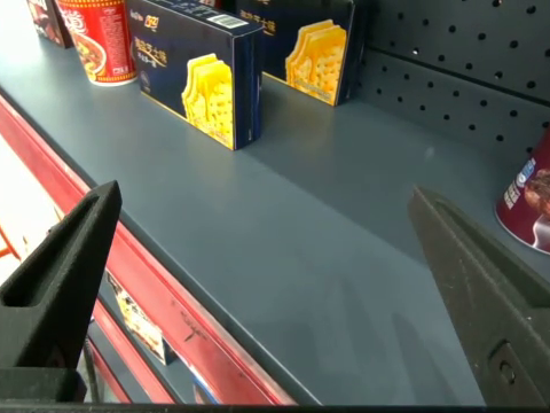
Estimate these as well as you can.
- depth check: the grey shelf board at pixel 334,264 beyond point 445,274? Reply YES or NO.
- YES
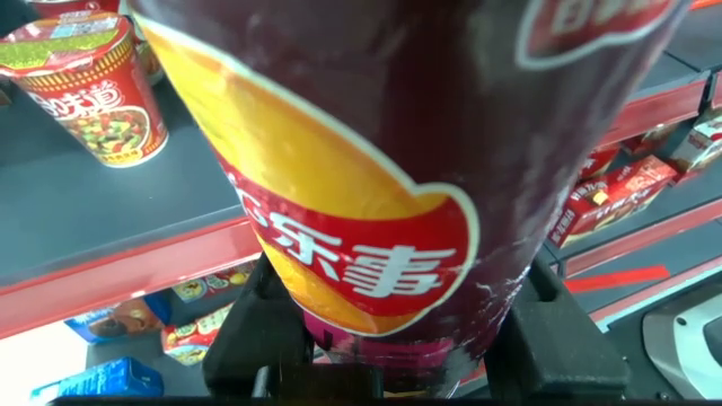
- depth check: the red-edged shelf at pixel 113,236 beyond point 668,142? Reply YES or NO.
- NO
